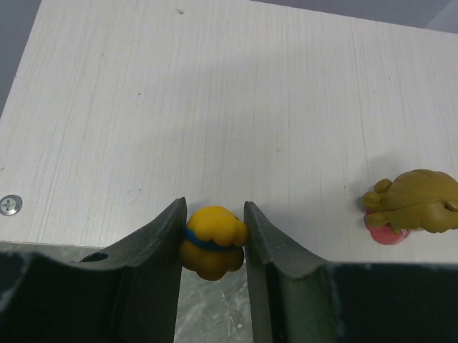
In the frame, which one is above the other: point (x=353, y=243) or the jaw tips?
the jaw tips

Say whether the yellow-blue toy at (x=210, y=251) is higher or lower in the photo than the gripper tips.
lower

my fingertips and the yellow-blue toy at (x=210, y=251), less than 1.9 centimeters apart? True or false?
false

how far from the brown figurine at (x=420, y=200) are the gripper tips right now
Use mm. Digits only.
103

